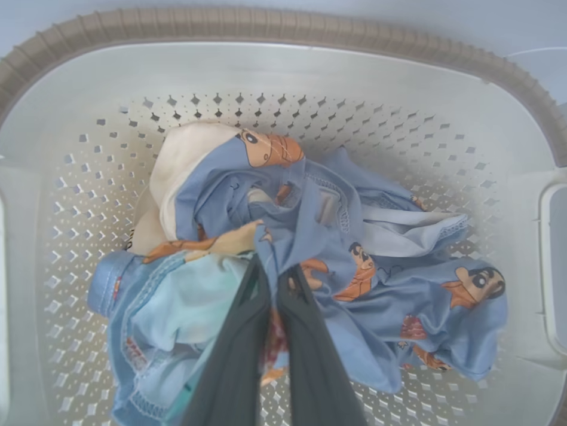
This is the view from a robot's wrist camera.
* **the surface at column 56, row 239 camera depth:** 14 centimetres.
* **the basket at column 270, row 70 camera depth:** 13 centimetres.
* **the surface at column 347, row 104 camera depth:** 16 centimetres.
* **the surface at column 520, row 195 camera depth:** 17 centimetres.
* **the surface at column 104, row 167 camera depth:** 15 centimetres.
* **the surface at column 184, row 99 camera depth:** 14 centimetres.
